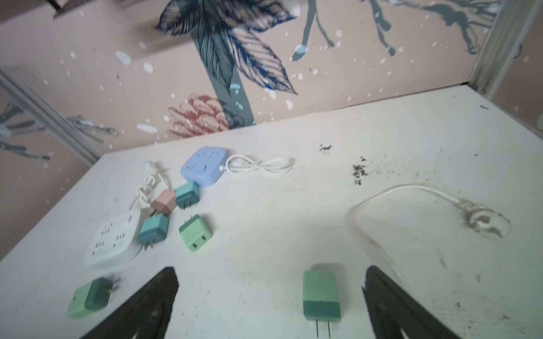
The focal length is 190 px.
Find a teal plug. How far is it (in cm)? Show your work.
Position in the image: (195, 232)
Endpoints: (186, 222), (203, 244)
Size in pixels = √((203 − 186)² + (244 − 222)²) = 28 px
Real size ≈ 4.8 cm
Distance from the camera = focal length × real size ÷ size in pixels = 190 × 4.8 ÷ 28 = 32.6 cm
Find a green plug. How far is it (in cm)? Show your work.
Position in the image: (91, 295)
Endpoints: (83, 285), (96, 310)
Size in pixels = √((96 − 83)² + (310 − 285)²) = 28 px
Real size ≈ 4.6 cm
Distance from the camera = focal length × real size ÷ size in pixels = 190 × 4.6 ÷ 28 = 31.2 cm
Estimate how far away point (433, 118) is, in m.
0.398
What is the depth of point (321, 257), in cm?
27.4
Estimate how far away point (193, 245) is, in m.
0.327
